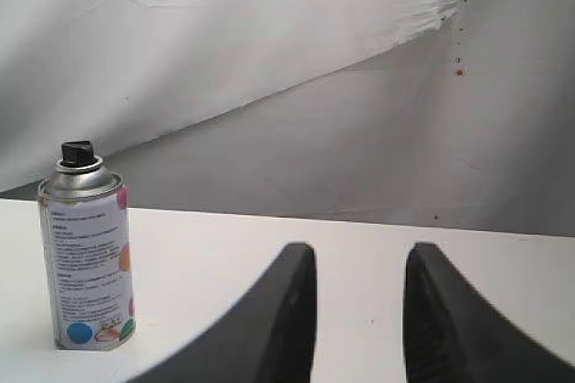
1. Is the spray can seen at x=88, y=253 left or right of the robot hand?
left
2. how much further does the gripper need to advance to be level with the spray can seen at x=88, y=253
0.291 meters
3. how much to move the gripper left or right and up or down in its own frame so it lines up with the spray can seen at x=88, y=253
left: 0.193 meters, down: 0.153 meters
